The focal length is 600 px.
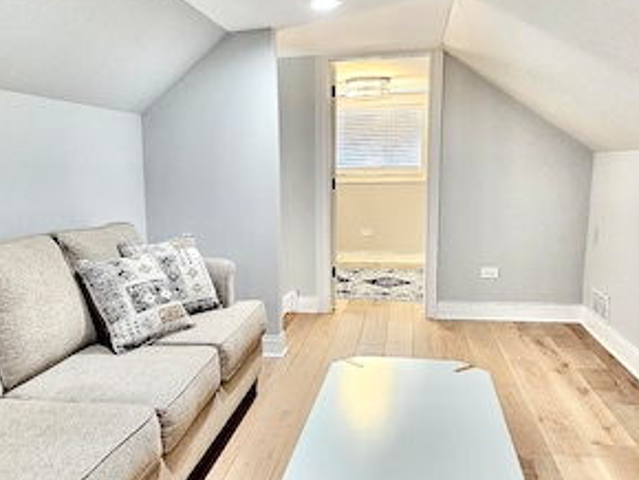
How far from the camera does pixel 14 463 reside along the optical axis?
147cm

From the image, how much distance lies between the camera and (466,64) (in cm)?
457

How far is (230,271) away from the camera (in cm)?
320

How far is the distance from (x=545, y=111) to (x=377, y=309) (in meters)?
2.02

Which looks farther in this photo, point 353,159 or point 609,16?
point 353,159

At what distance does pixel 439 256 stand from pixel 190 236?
6.92 ft

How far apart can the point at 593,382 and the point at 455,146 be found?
1.99 m

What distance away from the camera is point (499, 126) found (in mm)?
4608

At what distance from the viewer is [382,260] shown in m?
7.43

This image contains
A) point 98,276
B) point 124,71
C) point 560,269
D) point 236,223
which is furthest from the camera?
point 560,269

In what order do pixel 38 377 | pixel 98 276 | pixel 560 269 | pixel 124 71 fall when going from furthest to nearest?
pixel 560 269, pixel 124 71, pixel 98 276, pixel 38 377

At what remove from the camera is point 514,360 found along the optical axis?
3.84m

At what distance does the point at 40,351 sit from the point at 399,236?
5.54m

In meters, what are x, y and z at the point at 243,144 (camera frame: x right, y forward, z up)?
(-0.48, 3.69, 0.58)

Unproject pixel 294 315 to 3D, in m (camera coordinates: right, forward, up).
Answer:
(-0.23, 4.91, -0.62)

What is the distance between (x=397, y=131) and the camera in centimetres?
732

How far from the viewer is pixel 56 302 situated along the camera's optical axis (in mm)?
2363

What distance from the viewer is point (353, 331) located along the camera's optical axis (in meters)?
4.50

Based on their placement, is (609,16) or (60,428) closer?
(60,428)

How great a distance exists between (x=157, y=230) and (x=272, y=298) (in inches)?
34.3

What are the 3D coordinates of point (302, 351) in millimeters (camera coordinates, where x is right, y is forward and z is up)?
(-128, 4012, -744)

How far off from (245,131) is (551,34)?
1750 mm

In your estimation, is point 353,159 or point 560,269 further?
point 353,159
